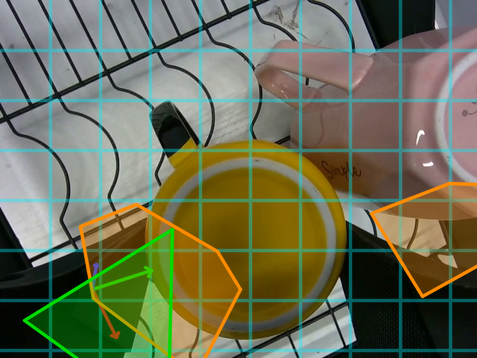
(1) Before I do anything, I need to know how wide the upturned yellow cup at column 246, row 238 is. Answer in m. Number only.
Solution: 0.077
